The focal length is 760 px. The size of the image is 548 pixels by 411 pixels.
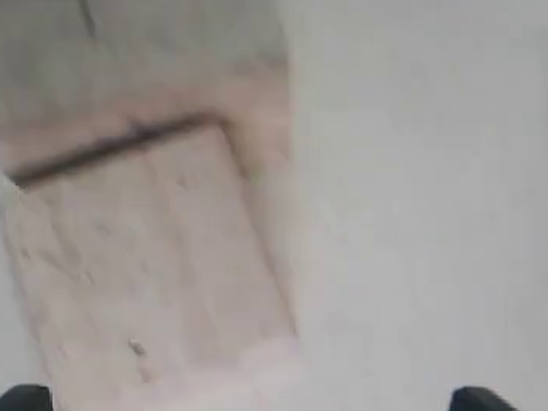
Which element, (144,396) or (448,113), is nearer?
(144,396)

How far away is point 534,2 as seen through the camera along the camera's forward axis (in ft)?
0.876

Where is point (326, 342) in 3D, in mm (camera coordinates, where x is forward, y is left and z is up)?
(225, -16, -41)

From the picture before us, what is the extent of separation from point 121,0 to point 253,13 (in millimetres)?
32

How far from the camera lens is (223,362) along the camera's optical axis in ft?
0.555

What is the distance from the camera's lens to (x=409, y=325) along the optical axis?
226 millimetres

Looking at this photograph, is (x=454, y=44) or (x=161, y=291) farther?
(x=454, y=44)

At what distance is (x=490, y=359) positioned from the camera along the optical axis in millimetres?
222

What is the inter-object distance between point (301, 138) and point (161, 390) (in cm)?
11.0

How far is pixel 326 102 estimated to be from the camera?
0.841ft

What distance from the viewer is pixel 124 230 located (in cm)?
17.8

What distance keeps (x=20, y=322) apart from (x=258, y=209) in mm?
83

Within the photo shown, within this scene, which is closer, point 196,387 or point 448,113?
point 196,387

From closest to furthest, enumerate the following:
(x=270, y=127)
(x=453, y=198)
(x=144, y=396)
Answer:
(x=144, y=396), (x=270, y=127), (x=453, y=198)

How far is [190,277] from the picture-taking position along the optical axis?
0.173 meters

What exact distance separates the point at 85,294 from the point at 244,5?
3.05 inches

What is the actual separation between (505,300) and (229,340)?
98 millimetres

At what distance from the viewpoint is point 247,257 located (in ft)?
0.572

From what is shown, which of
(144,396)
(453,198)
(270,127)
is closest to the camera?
(144,396)

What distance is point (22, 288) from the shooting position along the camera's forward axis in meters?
0.175

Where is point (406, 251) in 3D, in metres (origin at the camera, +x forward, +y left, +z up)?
(0.235, -0.041, -0.014)

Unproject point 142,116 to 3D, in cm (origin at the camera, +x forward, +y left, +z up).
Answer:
(17.7, 3.1, 2.1)
